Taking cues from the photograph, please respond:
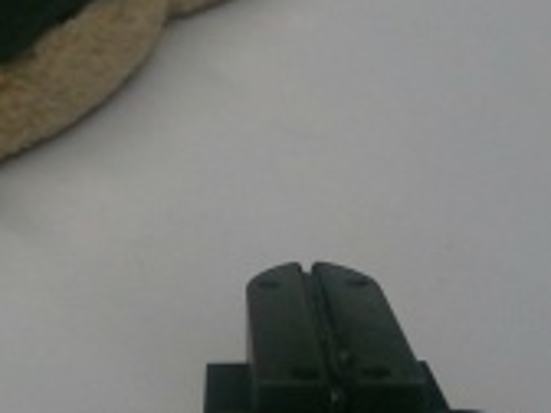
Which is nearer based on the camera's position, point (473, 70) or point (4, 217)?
point (4, 217)

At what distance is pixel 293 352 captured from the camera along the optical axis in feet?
0.27

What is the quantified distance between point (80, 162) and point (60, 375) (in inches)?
2.51

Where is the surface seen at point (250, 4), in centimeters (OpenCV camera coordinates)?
(-0.8, -6.5, 24.0)

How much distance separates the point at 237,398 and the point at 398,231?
3.91 inches

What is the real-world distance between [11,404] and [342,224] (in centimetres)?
8.8

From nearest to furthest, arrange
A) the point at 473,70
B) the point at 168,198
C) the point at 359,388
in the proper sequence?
the point at 359,388
the point at 168,198
the point at 473,70

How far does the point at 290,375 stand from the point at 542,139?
0.492 ft

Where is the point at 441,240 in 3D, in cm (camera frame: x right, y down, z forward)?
(4.0, 0.9, 17.6)

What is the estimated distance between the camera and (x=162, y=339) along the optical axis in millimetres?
151

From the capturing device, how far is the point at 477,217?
182mm

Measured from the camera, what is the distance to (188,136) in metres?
0.20

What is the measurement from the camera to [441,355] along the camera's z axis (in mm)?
153

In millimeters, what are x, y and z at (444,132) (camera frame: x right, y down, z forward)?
(47, -20, 204)

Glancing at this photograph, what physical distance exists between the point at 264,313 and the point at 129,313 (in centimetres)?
7.0

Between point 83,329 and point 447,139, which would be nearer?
point 83,329

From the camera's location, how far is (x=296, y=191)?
18.4 centimetres

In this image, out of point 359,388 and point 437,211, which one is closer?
point 359,388

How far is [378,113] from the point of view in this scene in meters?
0.21

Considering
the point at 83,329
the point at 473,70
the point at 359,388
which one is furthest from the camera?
the point at 473,70

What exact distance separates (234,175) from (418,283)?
0.180 ft

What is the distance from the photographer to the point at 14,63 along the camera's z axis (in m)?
0.17

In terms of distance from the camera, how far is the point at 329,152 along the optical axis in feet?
0.64
